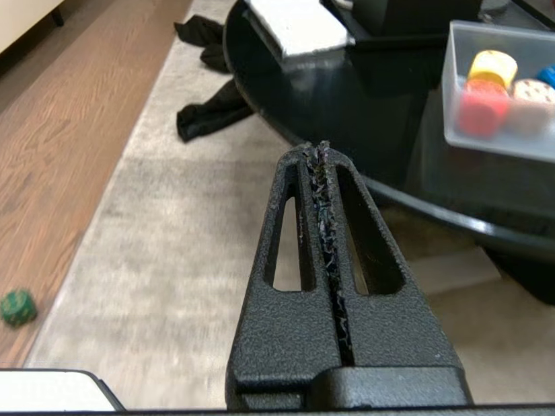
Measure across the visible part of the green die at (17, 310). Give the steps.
True span ≈ 6.3 cm
Endpoints: (8, 291), (24, 324)
Span in the image = √((24 - 8)² + (324 - 291)²) = 37 px
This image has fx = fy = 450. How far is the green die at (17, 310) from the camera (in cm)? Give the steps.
Depth = focal length × true span / span in the image = 450 × 6.3 / 37 = 76.6 cm
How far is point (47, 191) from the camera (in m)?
1.026
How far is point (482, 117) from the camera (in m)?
0.466
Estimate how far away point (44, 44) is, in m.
1.560
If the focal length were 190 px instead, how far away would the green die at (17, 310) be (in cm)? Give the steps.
Depth = focal length × true span / span in the image = 190 × 6.3 / 37 = 32.4 cm
